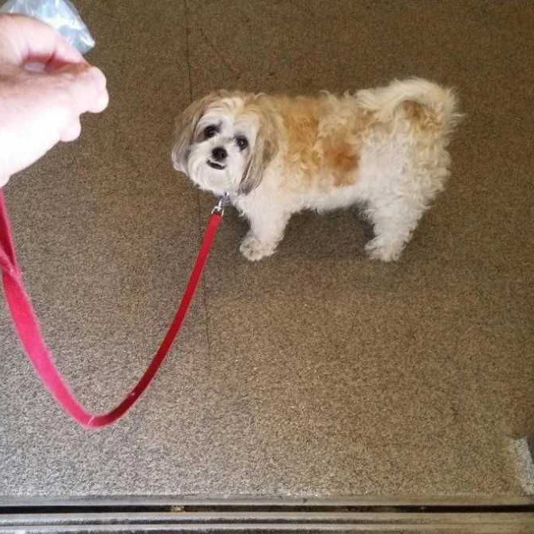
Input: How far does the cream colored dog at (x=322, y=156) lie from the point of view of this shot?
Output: Close to 2.21 meters.
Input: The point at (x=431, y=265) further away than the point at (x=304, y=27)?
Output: No
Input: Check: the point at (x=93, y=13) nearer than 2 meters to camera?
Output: No
